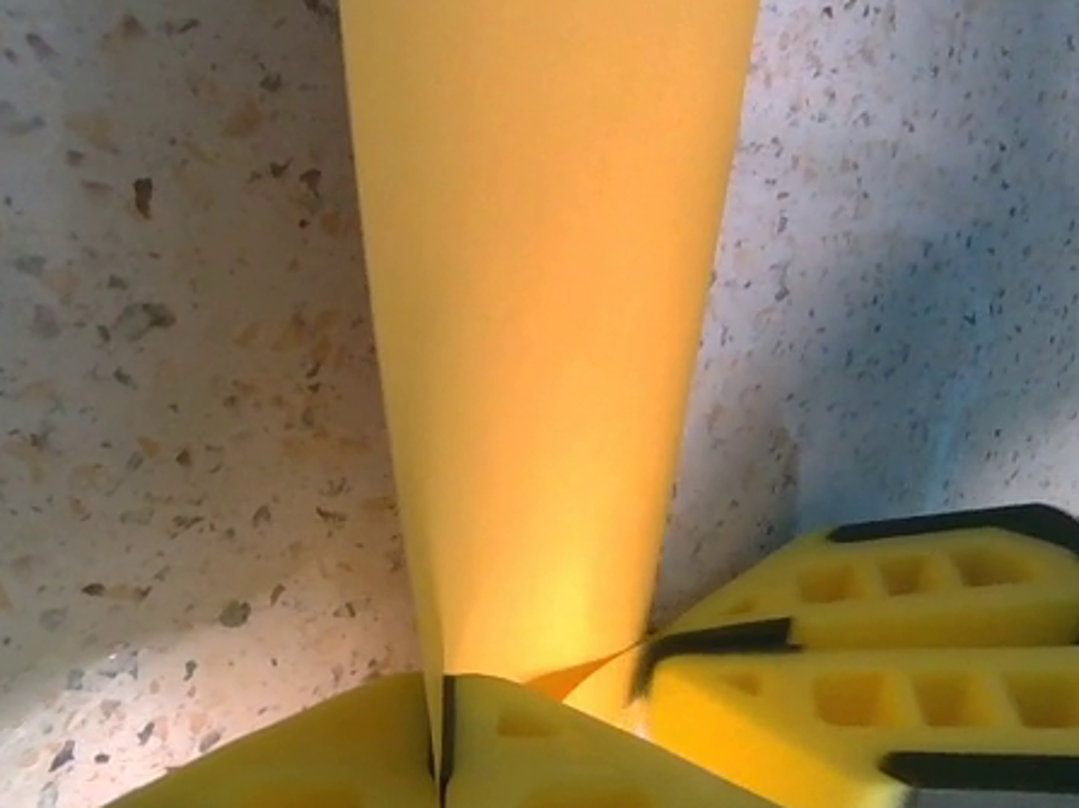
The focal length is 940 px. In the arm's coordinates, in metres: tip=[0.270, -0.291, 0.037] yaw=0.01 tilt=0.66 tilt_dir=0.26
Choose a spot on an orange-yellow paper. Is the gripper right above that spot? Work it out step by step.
Orange-yellow paper: at (546, 42)
Spot straight below the gripper: (313, 606)
Error right in the image ~ 0.031 m
Error up in the image ~ 0.064 m
Image right, in the arm's axes = (cos(yaw), sin(yaw)) = (cos(0.01), sin(0.01)) = (1.000, 0.010)
Image up, in the arm's axes = (-sin(yaw), cos(yaw)) = (-0.010, 1.000)
Move = error right * image right + error up * image up = 0.031 * (1.000, 0.010) + 0.064 * (-0.010, 1.000) = (0.030, 0.064) m
Goal = tip + move = (0.270, -0.291) + (0.030, 0.064) = (0.300, -0.227) m
Length of the move = sqrt(0.030**2 + 0.064**2) = 0.071 m
Lined up (within 0.02 m)? 0.071 >= 0.02, so no
